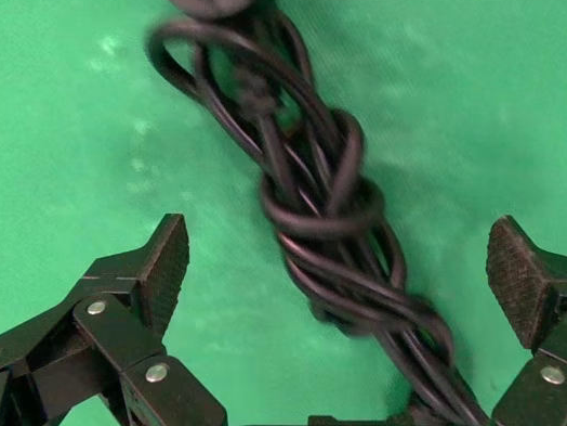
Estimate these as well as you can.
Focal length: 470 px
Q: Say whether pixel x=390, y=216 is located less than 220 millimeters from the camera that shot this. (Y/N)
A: Y
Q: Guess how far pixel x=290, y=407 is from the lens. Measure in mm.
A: 199 millimeters
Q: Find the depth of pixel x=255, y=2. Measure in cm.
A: 13.6 centimeters
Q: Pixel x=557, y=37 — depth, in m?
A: 0.158 meters
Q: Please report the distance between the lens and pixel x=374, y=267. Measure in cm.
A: 16.2 centimeters
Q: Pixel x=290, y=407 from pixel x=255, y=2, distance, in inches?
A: 6.2 inches
